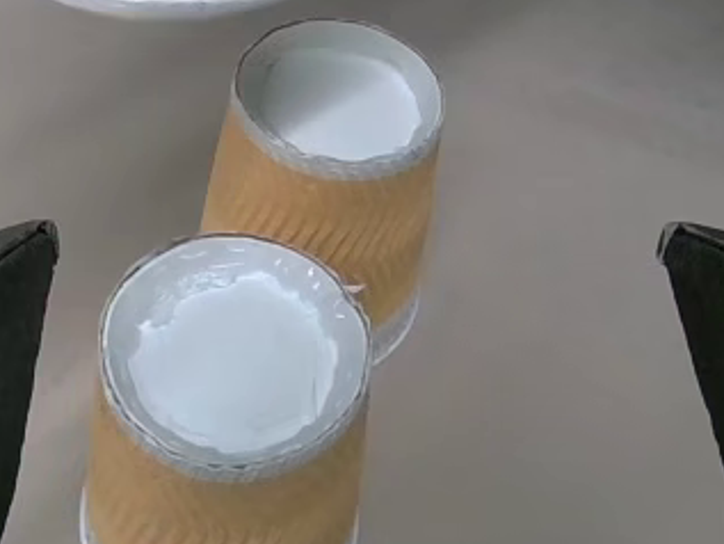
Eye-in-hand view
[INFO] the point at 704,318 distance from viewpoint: 0.10 m
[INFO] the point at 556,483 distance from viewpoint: 0.25 m
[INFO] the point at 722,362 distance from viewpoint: 0.10 m
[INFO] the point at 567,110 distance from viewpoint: 0.35 m
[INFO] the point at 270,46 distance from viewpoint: 0.22 m
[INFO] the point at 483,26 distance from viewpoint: 0.37 m
